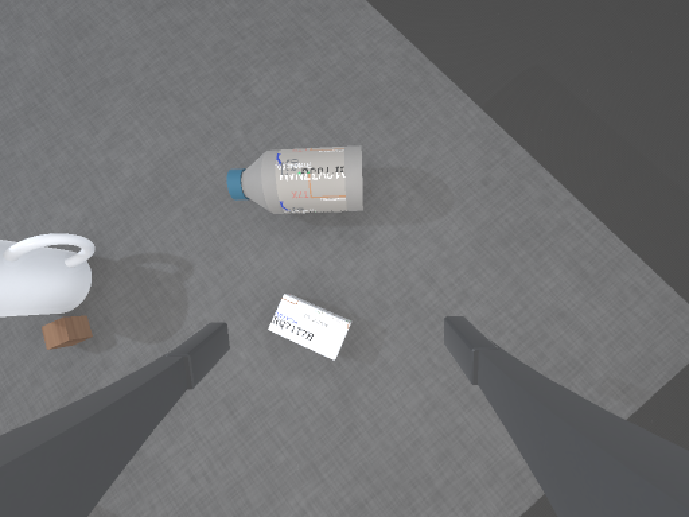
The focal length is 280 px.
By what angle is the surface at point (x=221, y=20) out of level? 0 deg
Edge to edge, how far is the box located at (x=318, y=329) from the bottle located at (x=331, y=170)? 7.8 cm
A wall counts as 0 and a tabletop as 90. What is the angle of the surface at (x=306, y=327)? 90 deg
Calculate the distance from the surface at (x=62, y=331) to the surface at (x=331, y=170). 30.8 cm
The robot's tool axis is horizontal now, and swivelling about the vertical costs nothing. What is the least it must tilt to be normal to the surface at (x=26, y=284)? 1 deg
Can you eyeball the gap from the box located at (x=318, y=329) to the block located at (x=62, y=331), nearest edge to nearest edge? 19.9 cm
